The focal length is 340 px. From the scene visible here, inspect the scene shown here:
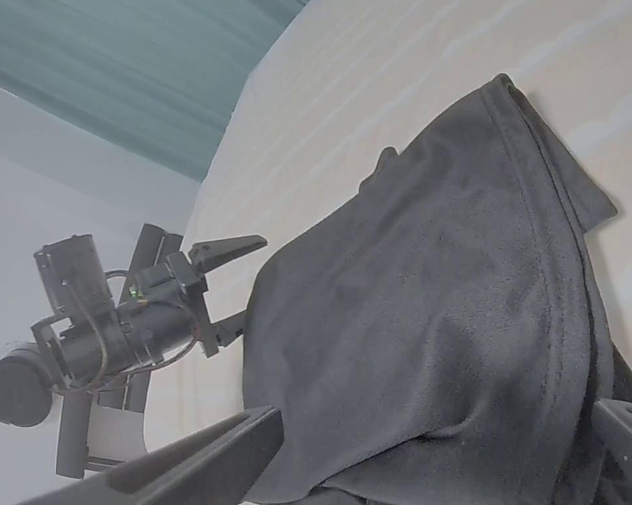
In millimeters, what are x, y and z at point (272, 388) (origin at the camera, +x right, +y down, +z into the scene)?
(-38, 107, 271)

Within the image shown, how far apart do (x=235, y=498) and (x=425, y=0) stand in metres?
0.449

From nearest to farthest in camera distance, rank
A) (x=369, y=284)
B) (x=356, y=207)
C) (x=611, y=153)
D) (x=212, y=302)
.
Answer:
(x=611, y=153)
(x=369, y=284)
(x=356, y=207)
(x=212, y=302)

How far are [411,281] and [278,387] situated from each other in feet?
0.477

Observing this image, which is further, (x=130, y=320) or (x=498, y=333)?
(x=130, y=320)

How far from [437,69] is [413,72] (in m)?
0.035

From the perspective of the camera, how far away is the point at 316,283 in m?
0.265

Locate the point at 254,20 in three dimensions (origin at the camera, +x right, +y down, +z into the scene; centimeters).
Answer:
(-36.4, -110.6, 152.0)

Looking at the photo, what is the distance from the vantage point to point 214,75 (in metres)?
1.863

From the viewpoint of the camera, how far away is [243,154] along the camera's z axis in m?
0.772

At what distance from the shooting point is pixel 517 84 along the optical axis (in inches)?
6.70

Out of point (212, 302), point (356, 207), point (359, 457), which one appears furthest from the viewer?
point (212, 302)

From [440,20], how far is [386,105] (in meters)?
0.105

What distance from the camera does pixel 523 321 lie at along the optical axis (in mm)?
117

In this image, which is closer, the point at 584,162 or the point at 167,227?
the point at 584,162

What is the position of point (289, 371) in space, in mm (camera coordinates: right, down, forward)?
(-23, 88, 258)

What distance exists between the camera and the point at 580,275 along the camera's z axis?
10.3 cm

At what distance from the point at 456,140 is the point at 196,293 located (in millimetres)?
246

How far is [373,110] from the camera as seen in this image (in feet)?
1.037

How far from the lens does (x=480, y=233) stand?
0.152 meters

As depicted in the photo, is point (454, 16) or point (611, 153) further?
point (454, 16)

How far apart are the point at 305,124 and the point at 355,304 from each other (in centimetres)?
33.7

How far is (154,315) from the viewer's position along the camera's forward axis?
0.996 ft
